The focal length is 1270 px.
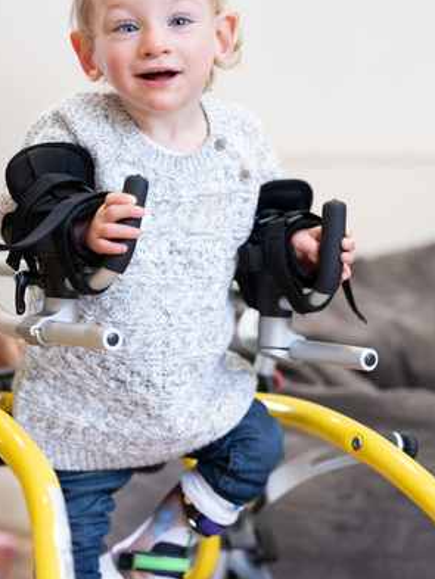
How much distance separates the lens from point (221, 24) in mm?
1195

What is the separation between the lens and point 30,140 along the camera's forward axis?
1.15 meters

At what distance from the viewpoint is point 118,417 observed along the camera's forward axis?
3.73 ft

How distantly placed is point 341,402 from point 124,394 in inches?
24.5

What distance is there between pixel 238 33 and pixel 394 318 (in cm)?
86

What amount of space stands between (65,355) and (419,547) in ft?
2.17

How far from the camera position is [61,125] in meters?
1.14

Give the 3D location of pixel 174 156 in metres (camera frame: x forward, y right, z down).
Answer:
(1.15, -0.04, -0.12)

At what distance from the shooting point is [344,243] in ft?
3.73

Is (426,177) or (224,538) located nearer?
(224,538)

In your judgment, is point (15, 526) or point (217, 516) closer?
point (217, 516)

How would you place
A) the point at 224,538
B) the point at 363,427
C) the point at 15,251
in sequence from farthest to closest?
the point at 224,538
the point at 363,427
the point at 15,251

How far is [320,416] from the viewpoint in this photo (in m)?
1.27

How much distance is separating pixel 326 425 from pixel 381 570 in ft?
1.38

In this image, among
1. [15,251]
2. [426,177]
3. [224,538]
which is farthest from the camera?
[426,177]

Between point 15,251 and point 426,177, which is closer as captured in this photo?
point 15,251

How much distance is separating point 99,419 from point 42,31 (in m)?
1.99

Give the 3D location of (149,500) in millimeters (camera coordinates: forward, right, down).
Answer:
(1701, -92, 285)

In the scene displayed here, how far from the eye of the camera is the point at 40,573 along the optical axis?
3.03ft

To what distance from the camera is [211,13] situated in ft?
3.78

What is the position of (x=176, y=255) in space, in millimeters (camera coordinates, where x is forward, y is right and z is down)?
(1137, -37, -30)

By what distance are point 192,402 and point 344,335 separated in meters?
0.74

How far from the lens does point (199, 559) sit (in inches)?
55.5
